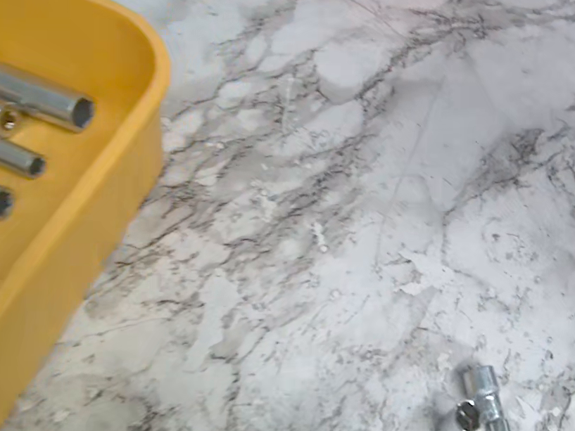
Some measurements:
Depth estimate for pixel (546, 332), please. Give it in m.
0.23 metres
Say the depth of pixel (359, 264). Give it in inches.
10 inches
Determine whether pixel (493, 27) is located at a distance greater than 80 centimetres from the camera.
no
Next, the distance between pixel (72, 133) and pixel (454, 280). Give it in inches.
8 inches
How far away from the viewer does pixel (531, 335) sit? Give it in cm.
23 centimetres
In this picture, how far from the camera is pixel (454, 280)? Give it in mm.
243 millimetres
